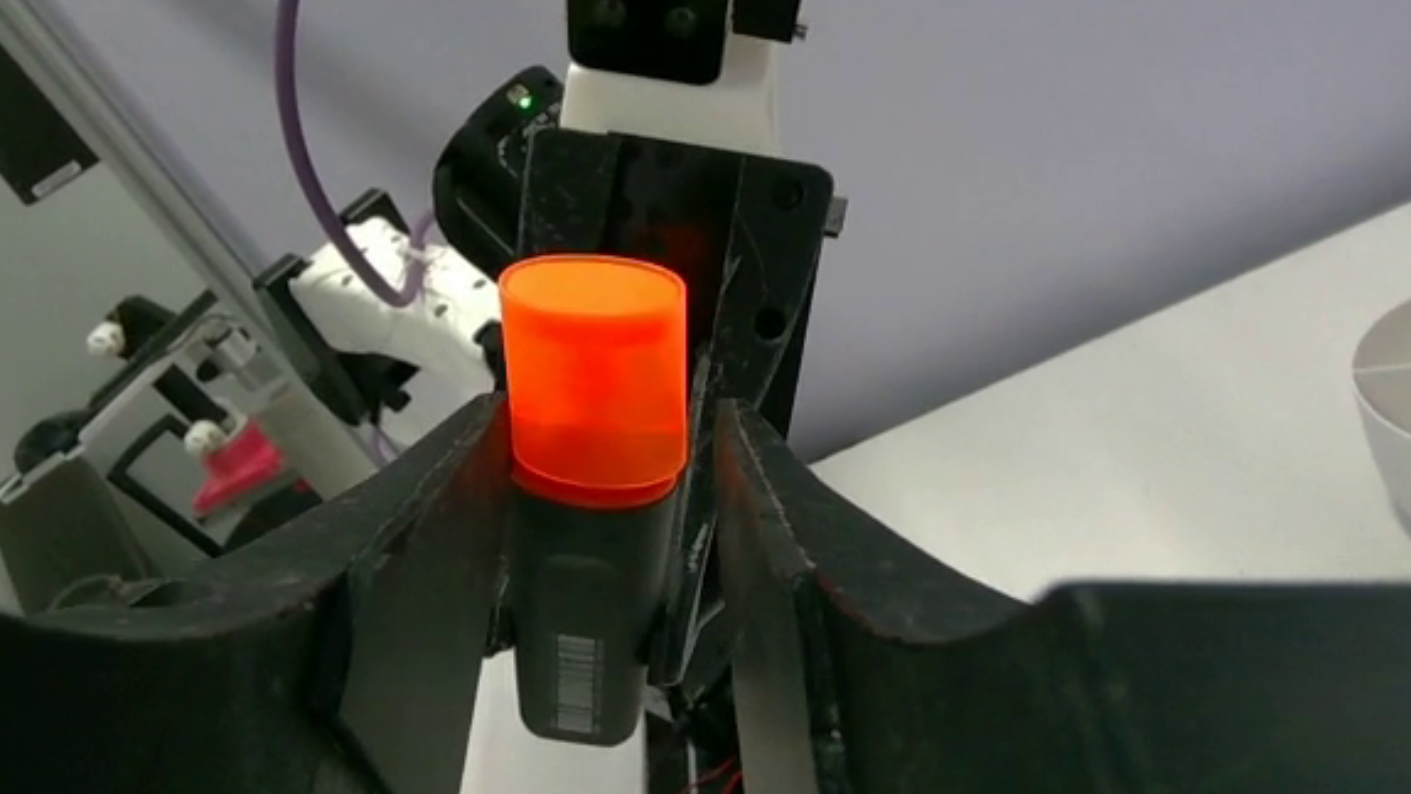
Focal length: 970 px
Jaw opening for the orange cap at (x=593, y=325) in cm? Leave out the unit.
2.6
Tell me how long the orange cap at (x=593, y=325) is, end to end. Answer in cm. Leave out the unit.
3.8
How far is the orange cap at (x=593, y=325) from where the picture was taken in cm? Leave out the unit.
13.6
